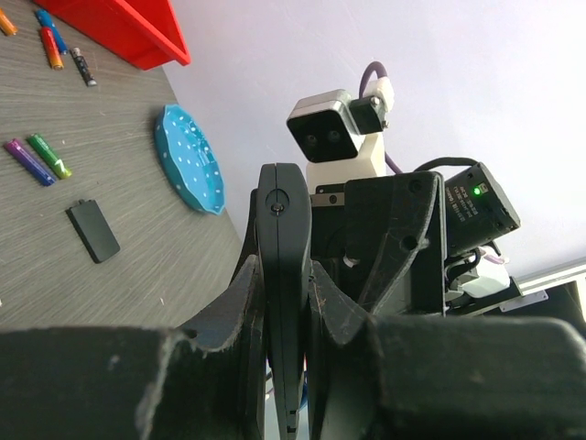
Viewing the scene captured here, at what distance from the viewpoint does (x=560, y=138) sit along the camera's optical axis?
0.723m

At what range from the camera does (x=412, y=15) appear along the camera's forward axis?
2.197 feet

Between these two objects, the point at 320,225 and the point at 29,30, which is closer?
the point at 320,225

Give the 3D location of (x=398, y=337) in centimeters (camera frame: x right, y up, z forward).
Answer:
(1.0, -1.1, 3.4)

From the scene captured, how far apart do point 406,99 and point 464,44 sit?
0.467 ft

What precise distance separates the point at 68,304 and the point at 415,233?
0.269 m

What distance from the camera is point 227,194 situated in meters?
0.782

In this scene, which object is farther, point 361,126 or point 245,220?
point 245,220

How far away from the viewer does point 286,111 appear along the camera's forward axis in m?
0.725

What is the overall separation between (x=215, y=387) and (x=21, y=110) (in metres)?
0.364

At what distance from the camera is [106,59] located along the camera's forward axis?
0.481m

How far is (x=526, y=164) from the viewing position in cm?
74.4

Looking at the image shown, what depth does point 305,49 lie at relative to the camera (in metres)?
0.690

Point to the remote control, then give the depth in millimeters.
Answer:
(280,229), 92 millimeters

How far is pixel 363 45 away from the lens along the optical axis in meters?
0.687

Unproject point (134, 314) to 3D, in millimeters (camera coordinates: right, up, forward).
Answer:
(-159, -92, 356)

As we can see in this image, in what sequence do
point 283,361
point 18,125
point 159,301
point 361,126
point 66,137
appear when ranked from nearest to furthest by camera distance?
point 283,361 < point 361,126 < point 18,125 < point 66,137 < point 159,301

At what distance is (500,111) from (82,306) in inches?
30.71
